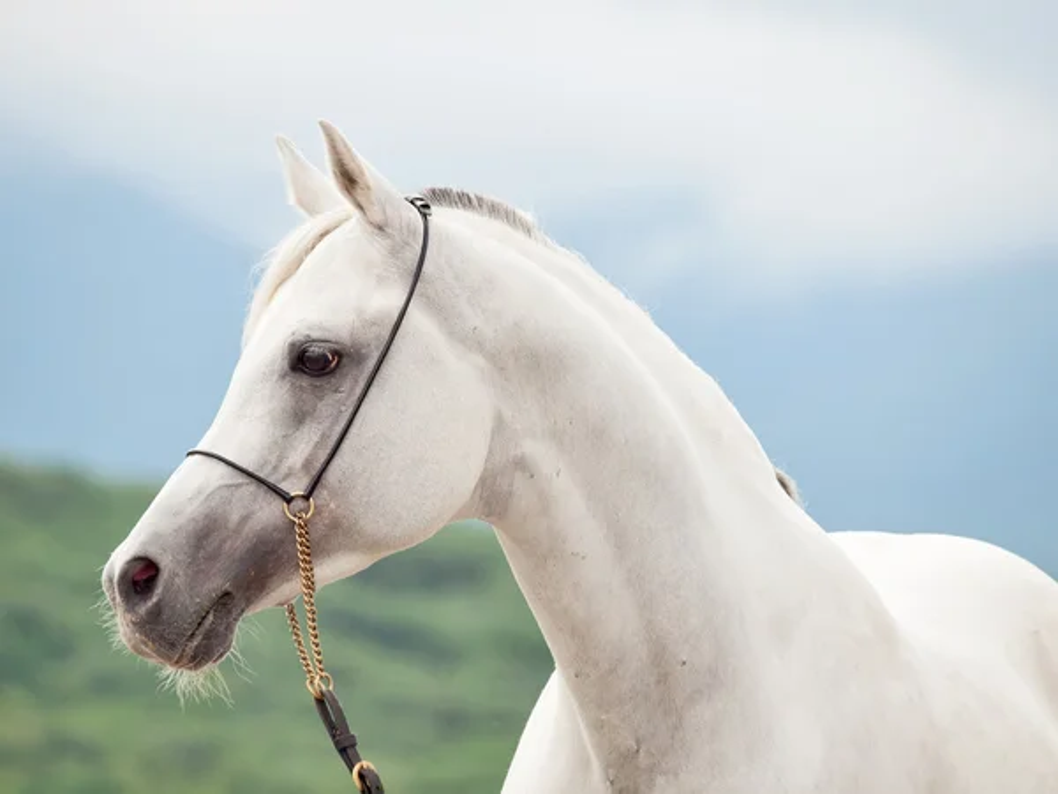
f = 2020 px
[INFO] 3D distance between the point at column 607, row 521 and the halter cheek strap located at column 364, row 390: 0.28m
[INFO] 3D distance between the point at column 699, row 449 and the point at column 203, row 482: 0.53m
[INFO] the point at column 607, row 521 camera distance: 2.07m
[INFO] camera range to the point at column 699, row 449: 2.14m
